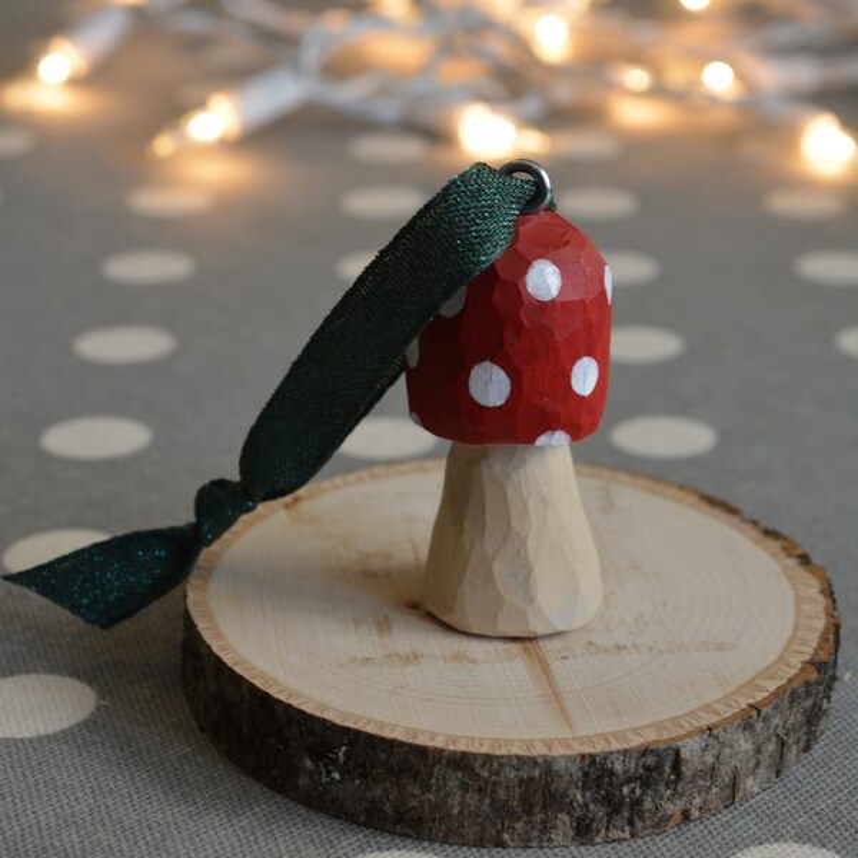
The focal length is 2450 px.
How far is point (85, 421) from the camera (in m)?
0.427
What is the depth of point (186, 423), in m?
0.428
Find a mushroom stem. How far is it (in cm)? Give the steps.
Pixel: (512, 544)
Edges: (501, 446), (522, 637)
Apparent size = sqrt((522 - 501)^2 + (637 - 446)^2) = 192 px
Physical size: about 2.5 cm
Depth = focal length * physical size / apparent size = 2450 * 2.5 / 192 = 31.9 cm
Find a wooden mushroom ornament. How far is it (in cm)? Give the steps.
Pixel: (518, 432)
Edges: (501, 634), (535, 166)
Apparent size = sqrt((535 - 501)^2 + (634 - 166)^2) = 469 px
Physical size: about 5.9 cm
Depth = focal length * physical size / apparent size = 2450 * 5.9 / 469 = 30.8 cm
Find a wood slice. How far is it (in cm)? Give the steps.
Pixel: (509, 708)
Edges: (183, 657), (830, 679)
Apparent size = sqrt((830 - 183)^2 + (679 - 657)^2) = 647 px
Physical size: about 8.2 cm
Depth = focal length * physical size / apparent size = 2450 * 8.2 / 647 = 31.1 cm
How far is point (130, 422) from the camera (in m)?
0.427
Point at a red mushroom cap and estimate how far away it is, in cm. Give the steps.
Pixel: (521, 345)
Edges: (455, 439), (589, 242)
Apparent size = sqrt((589 - 455)^2 + (439 - 242)^2) = 238 px
Physical size: about 3.0 cm
Depth = focal length * physical size / apparent size = 2450 * 3.0 / 238 = 30.9 cm
